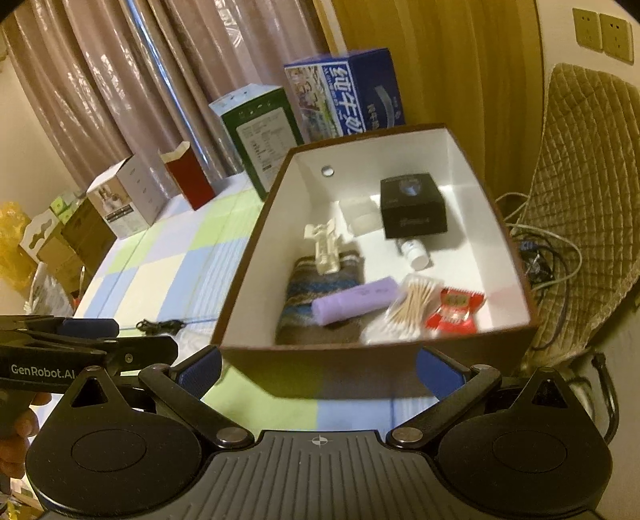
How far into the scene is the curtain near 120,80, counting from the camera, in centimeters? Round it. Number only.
107
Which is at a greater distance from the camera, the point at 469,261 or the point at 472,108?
point at 472,108
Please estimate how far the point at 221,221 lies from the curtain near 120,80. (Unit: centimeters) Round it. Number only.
135
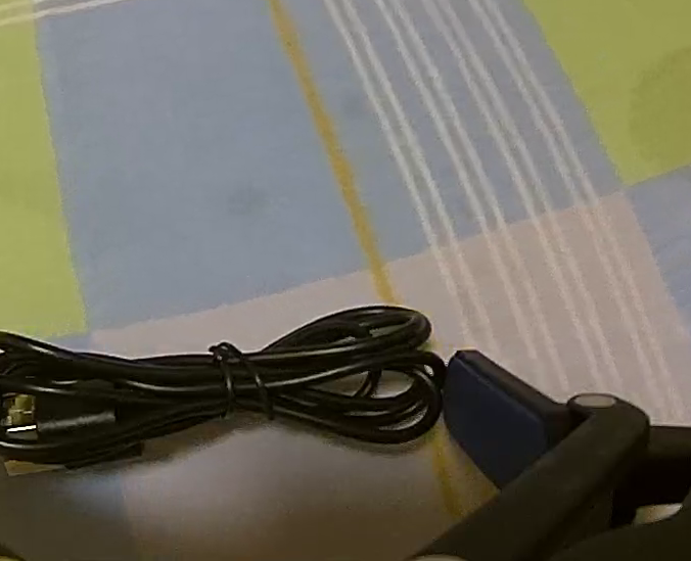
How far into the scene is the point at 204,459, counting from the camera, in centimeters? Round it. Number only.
16
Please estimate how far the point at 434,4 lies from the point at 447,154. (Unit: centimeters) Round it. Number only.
5
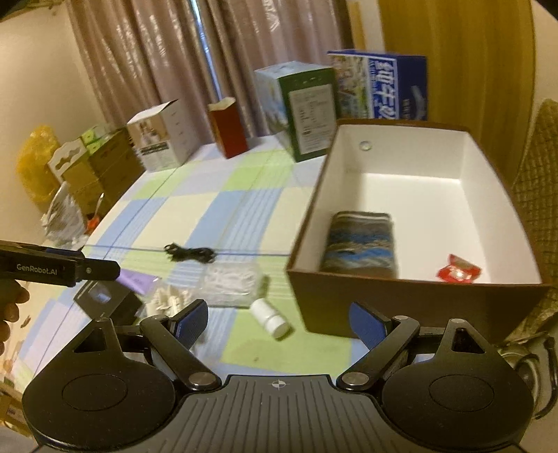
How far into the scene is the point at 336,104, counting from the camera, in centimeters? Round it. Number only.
49
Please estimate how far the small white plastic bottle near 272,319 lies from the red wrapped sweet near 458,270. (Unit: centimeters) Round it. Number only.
23
